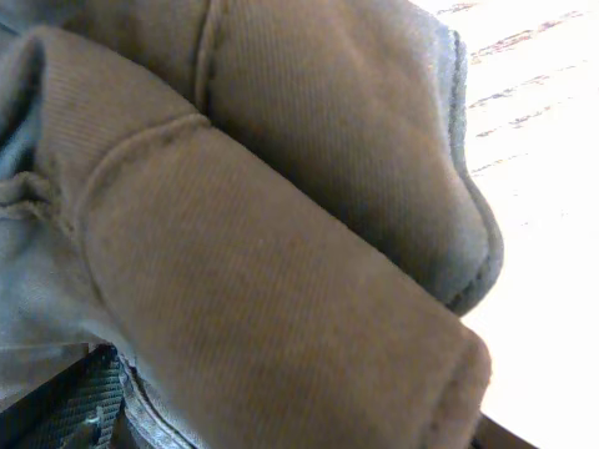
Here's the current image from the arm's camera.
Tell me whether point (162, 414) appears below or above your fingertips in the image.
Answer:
below
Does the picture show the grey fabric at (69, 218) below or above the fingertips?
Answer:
above
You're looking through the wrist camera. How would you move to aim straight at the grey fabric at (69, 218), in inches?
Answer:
left 1.1 and up 1.8
